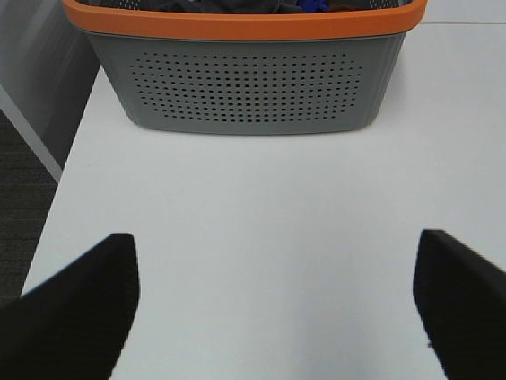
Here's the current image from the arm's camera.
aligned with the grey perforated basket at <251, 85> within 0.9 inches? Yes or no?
No
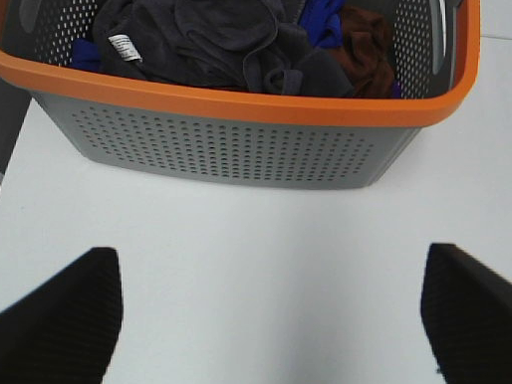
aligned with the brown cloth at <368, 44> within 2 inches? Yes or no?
No
